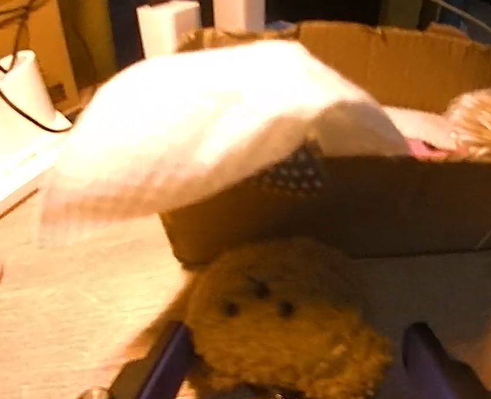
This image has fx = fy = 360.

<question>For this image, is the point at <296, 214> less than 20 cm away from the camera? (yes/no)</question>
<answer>Yes</answer>
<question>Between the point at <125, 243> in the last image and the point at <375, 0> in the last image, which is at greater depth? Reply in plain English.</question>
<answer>Of the point at <125, 243> in the last image and the point at <375, 0> in the last image, the camera is farther from the point at <375, 0> in the last image.</answer>
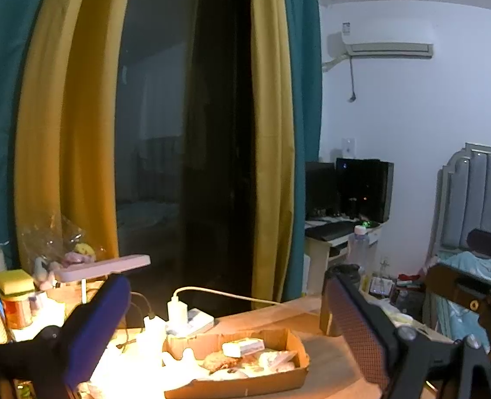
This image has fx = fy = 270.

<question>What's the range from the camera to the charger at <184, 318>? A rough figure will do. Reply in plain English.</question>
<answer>In this image, the depth of the charger at <184, 318> is roughly 56 cm.</answer>
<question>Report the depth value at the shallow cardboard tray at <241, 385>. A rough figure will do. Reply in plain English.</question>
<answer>The distance between the lens and the shallow cardboard tray at <241, 385> is 37 cm.</answer>
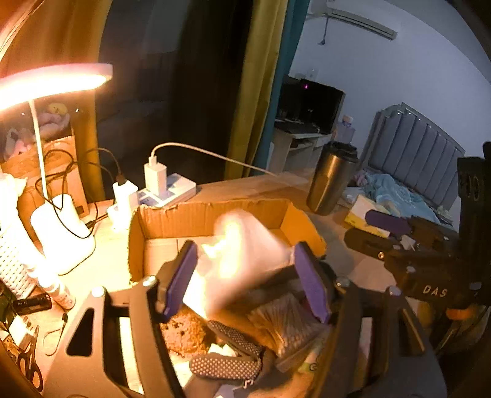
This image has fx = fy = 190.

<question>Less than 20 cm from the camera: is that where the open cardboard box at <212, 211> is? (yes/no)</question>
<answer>No</answer>
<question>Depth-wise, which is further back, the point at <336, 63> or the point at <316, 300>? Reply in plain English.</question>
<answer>Between the point at <336, 63> and the point at <316, 300>, the more distant from the lens is the point at <336, 63>.</answer>
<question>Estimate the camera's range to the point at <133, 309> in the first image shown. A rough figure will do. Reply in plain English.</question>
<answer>The point at <133, 309> in the first image shown appears at a camera distance of 14 cm.</answer>
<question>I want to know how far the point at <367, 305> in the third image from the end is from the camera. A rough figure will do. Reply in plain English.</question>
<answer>From the lens, the point at <367, 305> in the third image from the end is about 11 cm away.</answer>
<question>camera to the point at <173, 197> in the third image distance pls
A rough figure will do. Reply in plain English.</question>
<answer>The camera is separated from the point at <173, 197> in the third image by 35 cm.</answer>
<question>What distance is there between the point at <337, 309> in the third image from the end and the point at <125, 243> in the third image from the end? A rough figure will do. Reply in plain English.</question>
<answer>A string stretched from the point at <337, 309> in the third image from the end to the point at <125, 243> in the third image from the end would measure 11 cm.</answer>
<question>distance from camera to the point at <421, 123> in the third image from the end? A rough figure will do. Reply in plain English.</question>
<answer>The camera is separated from the point at <421, 123> in the third image from the end by 19 cm.</answer>
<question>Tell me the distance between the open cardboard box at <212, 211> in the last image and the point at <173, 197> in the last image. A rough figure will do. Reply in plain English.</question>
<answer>The distance from the open cardboard box at <212, 211> in the last image to the point at <173, 197> in the last image is 11 cm.</answer>
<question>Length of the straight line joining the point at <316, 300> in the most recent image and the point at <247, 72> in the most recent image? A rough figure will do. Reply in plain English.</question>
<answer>As the crow flies, the point at <316, 300> in the most recent image to the point at <247, 72> in the most recent image is 88 cm.</answer>
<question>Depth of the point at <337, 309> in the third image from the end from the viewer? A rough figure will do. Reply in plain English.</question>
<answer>The point at <337, 309> in the third image from the end has a depth from the camera of 11 cm.</answer>
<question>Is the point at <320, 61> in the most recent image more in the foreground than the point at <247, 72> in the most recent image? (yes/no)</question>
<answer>No</answer>
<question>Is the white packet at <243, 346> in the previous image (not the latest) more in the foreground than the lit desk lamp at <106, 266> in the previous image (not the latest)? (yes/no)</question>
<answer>No</answer>
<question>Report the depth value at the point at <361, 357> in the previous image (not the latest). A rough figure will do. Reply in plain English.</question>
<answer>The point at <361, 357> in the previous image (not the latest) sits 8 cm from the camera.</answer>
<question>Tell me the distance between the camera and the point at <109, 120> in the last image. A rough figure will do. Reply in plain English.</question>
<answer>The z-distance from the camera to the point at <109, 120> in the last image is 49 cm.</answer>
